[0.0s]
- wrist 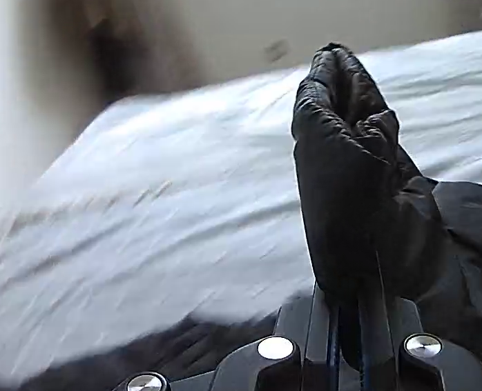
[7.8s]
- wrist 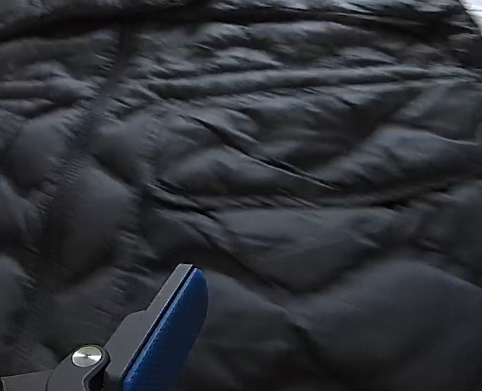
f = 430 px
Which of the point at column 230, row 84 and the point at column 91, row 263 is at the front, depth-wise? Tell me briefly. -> Going with the point at column 91, row 263.
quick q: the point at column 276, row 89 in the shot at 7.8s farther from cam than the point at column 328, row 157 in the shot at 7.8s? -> yes
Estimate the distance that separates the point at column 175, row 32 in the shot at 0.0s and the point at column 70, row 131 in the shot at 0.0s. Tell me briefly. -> Around 0.78 m, point to point.
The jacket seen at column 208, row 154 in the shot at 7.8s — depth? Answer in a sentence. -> I'd estimate 0.23 m.
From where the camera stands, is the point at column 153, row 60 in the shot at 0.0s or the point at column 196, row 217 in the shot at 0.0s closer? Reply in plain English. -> Looks like the point at column 196, row 217 in the shot at 0.0s.
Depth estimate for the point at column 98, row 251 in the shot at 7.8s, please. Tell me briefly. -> Around 0.21 m.
